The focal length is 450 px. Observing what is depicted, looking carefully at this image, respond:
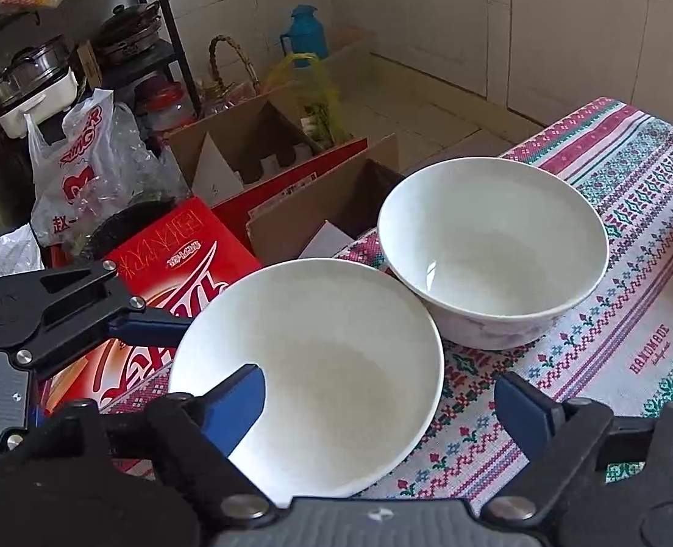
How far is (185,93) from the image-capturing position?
48.52 inches

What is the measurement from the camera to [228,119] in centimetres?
92.5

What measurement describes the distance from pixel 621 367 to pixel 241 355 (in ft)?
0.630

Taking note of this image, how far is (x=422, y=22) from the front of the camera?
1277mm

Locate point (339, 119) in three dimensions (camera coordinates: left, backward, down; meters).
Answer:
(-0.004, -1.156, -0.406)

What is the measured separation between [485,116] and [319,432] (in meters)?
1.322

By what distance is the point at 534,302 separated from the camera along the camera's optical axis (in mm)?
232

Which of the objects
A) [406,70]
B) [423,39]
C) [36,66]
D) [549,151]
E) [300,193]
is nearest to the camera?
[549,151]

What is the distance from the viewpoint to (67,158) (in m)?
0.943

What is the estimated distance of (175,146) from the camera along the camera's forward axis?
91.5 cm

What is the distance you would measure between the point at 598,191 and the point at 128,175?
38.43 inches

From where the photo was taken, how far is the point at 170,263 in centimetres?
52.4

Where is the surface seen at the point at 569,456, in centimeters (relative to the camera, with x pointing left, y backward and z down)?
(-4.0, -6.7, 3.2)

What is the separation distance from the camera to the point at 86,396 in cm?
41.4

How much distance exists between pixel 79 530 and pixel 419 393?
139mm

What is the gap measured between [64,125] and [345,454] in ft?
3.237

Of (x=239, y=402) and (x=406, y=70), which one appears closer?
(x=239, y=402)

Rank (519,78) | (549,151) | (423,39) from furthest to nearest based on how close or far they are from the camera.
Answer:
1. (423,39)
2. (519,78)
3. (549,151)

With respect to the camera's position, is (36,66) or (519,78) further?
(519,78)

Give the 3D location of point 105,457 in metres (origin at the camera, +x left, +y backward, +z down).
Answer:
(0.043, -0.070, 0.033)

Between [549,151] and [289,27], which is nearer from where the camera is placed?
[549,151]

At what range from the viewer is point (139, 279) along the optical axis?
1.704 ft

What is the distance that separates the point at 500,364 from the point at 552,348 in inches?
1.19
